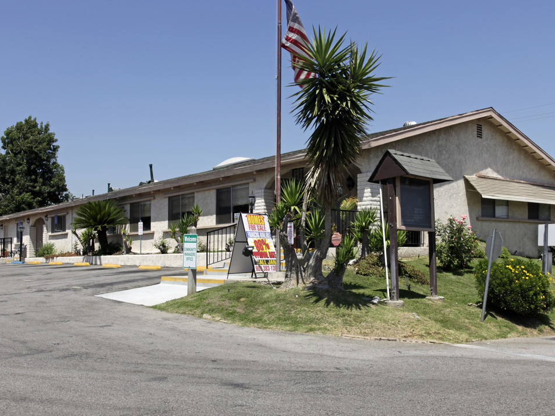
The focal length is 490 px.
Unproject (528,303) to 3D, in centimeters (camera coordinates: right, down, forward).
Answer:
(588, 224, 1113)

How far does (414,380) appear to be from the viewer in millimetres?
6048

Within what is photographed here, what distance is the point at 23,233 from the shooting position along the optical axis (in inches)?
1555

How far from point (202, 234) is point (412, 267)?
1208 cm

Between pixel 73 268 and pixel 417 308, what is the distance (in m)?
17.9

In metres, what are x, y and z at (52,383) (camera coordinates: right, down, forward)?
(-2.60, 2.04, 5.78)

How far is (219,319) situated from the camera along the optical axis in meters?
10.6

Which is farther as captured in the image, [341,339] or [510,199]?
[510,199]

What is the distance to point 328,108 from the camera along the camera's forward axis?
10.1 metres

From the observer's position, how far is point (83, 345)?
7923 millimetres

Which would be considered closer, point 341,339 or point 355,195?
point 341,339

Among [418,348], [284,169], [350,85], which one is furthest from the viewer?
[284,169]

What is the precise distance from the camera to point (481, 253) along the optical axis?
17.7 meters

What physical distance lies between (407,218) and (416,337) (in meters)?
3.02

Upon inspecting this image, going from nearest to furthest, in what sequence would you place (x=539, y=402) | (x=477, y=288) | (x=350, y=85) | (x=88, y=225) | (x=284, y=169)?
(x=539, y=402), (x=350, y=85), (x=477, y=288), (x=284, y=169), (x=88, y=225)

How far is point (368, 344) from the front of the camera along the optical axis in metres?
8.62

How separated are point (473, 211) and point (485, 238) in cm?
127

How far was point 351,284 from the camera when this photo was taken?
12856mm

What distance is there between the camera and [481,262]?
12.6m

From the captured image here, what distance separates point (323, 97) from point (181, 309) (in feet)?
19.2

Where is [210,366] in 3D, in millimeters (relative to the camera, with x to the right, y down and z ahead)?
(-901, 2153, 6662)

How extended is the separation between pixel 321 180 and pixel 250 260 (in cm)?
479

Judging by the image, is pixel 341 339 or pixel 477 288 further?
pixel 477 288
